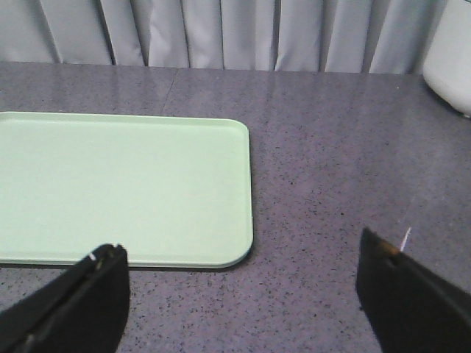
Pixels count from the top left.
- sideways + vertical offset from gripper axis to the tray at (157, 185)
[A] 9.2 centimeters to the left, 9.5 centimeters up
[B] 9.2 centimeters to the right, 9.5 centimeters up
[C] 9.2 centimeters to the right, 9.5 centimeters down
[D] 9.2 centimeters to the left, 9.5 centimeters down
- D
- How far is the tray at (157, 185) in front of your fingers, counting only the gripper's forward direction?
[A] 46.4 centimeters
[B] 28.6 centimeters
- B
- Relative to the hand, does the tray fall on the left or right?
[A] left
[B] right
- A
